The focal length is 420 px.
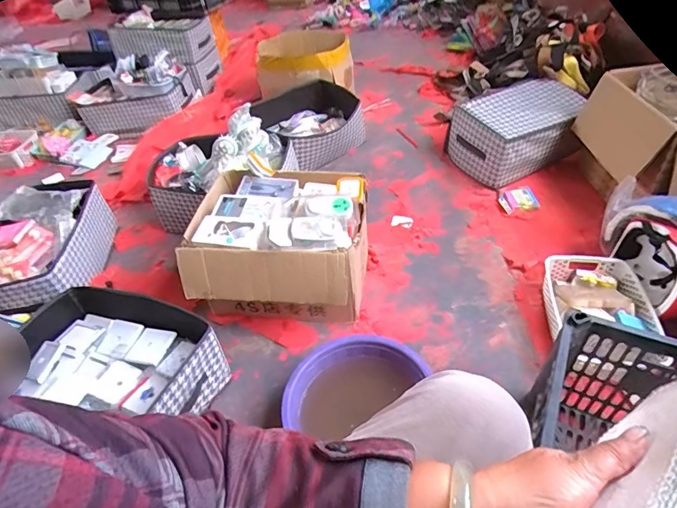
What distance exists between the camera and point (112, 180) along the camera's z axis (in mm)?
1880

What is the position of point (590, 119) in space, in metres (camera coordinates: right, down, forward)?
(0.768, -0.410, 1.289)

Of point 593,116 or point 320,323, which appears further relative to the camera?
point 593,116

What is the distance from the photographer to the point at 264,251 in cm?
90.4

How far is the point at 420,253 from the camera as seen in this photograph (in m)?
1.241

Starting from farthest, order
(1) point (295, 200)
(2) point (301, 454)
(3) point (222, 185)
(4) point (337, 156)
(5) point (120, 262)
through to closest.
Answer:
(4) point (337, 156) → (5) point (120, 262) → (3) point (222, 185) → (1) point (295, 200) → (2) point (301, 454)

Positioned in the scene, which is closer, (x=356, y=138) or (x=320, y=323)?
(x=320, y=323)

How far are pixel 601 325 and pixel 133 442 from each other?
70.8 centimetres

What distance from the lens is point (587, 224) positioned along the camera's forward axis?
1.257 metres

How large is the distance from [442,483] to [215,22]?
2574 mm

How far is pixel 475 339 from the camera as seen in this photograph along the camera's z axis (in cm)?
100.4

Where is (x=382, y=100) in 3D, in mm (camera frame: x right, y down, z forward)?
(199, -696, 1923)

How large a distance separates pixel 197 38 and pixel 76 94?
70.7cm

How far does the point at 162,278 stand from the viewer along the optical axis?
1.249 meters

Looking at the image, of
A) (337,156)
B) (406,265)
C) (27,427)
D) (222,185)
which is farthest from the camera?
(337,156)

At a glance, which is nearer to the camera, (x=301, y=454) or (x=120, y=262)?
(x=301, y=454)

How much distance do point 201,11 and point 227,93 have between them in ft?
1.288

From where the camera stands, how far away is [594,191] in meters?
1.358

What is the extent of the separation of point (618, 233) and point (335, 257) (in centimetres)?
74.3

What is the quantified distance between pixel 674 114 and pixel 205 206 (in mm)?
1230

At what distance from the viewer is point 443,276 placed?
1.159 meters

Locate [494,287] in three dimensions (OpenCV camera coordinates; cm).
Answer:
(41.3, 9.0, 111.9)

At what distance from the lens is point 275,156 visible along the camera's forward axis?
1.366 meters
